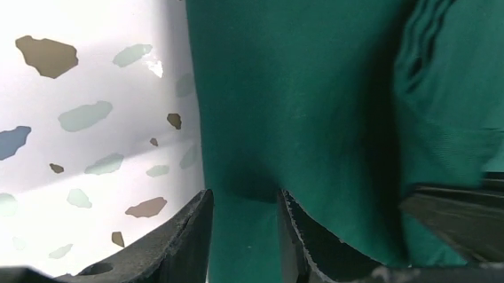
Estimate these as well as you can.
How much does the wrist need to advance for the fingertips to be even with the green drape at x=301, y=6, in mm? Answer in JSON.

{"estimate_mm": 59}

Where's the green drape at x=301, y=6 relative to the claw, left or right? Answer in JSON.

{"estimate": "right"}

